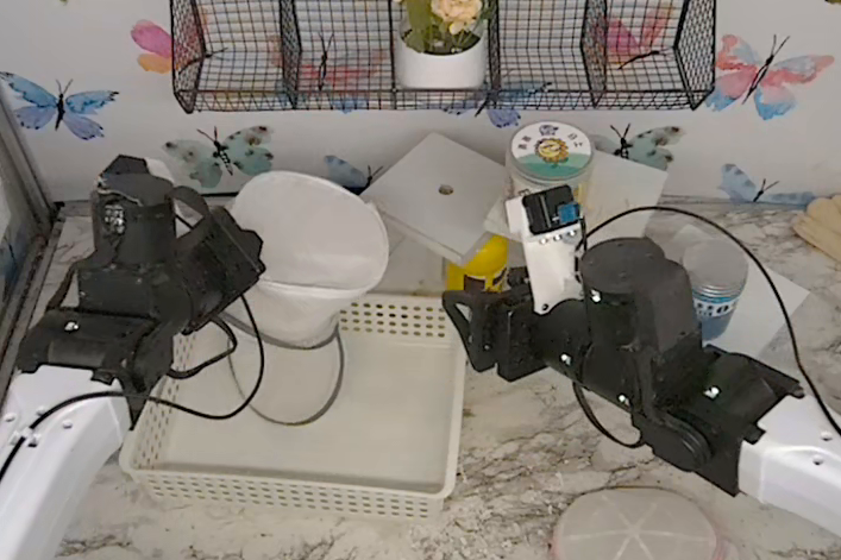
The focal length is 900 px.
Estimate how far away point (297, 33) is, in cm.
101.8
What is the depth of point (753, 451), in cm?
54.5
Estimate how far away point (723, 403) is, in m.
0.571
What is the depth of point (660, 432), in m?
0.578
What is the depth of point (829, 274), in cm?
116.7
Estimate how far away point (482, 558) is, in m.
0.920
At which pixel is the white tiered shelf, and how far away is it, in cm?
(396, 196), 105.5 cm
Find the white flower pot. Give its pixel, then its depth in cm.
(463, 68), 92.9 cm
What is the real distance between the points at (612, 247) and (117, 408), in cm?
34.0
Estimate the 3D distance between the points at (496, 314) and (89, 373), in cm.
29.9
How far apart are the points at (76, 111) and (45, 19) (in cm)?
14.2
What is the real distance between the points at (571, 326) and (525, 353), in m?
0.049
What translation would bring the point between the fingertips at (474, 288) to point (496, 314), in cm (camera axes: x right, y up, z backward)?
1.3, -2.1, 8.9
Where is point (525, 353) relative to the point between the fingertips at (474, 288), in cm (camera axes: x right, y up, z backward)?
3.5, -5.2, 8.2
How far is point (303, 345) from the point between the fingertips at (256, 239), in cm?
11.2
